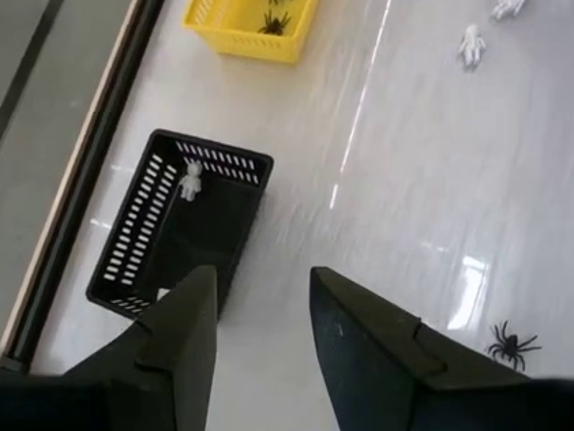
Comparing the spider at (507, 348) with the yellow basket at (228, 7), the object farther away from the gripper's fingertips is the yellow basket.
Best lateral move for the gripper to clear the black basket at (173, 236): right.
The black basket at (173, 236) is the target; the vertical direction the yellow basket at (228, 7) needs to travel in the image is down.
